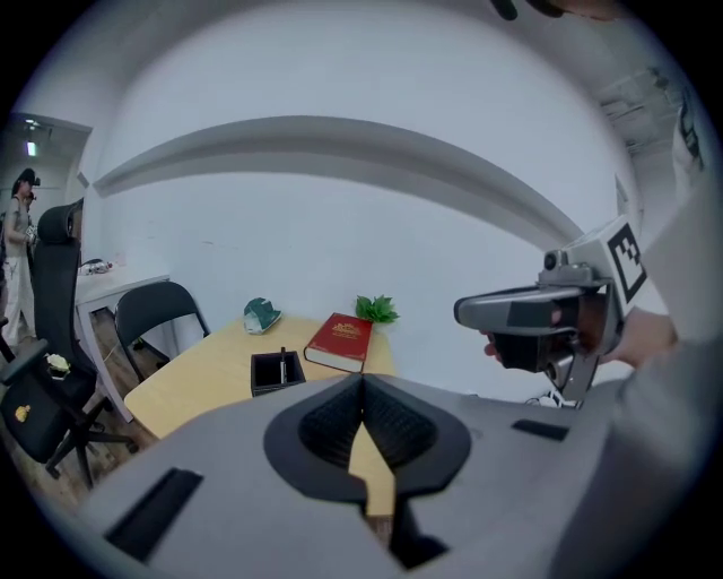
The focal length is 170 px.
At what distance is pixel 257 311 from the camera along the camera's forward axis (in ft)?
1.744

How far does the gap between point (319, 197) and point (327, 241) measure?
0.598 ft

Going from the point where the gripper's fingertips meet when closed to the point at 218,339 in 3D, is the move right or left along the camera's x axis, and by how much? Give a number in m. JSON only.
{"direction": "left", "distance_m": 0.465}

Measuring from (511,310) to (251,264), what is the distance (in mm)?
845

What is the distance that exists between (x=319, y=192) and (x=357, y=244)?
0.862 ft

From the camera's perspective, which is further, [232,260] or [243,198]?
[232,260]

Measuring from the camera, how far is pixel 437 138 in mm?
419

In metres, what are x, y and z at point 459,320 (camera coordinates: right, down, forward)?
(0.085, 0.027, 0.135)

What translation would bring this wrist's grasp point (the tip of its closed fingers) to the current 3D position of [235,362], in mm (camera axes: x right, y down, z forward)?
(-354, 149, 278)

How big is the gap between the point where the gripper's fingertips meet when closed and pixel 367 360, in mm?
456

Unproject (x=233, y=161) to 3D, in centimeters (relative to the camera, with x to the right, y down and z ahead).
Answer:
(-59.6, -59.8, 57.3)

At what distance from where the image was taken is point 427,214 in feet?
2.089

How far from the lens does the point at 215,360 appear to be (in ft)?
1.205

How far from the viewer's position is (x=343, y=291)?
0.708 meters

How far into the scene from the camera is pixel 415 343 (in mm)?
761

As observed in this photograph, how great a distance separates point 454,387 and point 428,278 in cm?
66.7

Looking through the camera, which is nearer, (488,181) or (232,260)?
(488,181)

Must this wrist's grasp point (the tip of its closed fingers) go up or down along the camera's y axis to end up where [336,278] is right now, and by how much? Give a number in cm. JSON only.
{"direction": "up", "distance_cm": 9.7}

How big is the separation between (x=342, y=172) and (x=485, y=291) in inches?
32.25

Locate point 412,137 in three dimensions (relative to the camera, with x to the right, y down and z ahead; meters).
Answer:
(0.174, -0.510, 0.448)

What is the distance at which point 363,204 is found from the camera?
63.0 cm

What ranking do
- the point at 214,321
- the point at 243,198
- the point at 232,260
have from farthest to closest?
the point at 214,321, the point at 232,260, the point at 243,198

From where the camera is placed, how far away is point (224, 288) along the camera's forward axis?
709 mm

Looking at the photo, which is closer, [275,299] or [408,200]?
[408,200]

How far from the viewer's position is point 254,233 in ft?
2.142

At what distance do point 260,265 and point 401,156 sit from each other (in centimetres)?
75.1

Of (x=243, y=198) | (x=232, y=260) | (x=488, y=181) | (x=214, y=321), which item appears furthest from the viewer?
(x=214, y=321)
